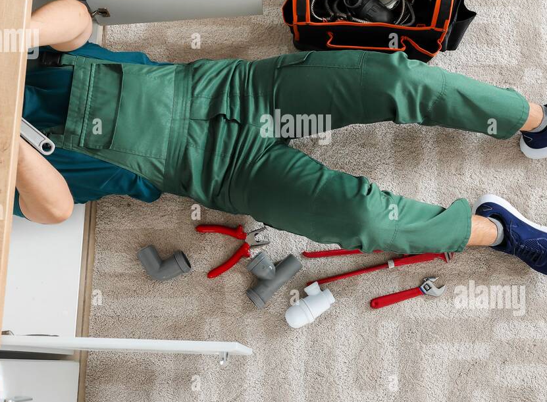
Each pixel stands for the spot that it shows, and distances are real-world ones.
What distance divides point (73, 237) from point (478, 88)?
1144mm

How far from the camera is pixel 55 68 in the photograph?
145 cm

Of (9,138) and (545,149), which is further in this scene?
(545,149)

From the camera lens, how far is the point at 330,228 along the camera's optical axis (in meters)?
1.44

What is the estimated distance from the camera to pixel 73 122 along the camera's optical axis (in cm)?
141

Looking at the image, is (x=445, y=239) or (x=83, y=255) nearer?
(x=445, y=239)

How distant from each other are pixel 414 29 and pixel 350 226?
0.55 m

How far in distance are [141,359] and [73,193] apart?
54cm

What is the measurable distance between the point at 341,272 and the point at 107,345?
785 millimetres

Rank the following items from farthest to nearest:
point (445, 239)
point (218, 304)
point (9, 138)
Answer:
point (218, 304), point (445, 239), point (9, 138)

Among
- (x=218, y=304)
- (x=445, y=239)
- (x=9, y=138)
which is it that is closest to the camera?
(x=9, y=138)

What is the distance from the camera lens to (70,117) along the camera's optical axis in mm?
1410

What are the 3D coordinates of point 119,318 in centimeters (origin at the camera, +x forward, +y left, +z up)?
(182, 44, -33)

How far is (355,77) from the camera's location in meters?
1.42

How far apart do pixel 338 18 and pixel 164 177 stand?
24.1 inches

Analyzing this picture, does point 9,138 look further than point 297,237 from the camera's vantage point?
No

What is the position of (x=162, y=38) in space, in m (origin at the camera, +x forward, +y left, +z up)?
(1.87, 0.33, 0.49)

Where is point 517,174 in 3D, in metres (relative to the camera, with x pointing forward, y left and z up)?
(1.76, -0.69, 0.08)

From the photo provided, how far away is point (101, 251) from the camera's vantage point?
6.04ft

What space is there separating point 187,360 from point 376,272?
0.59 m

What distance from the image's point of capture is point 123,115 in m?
1.42

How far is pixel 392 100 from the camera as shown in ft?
4.68

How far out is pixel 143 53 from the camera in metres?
1.58
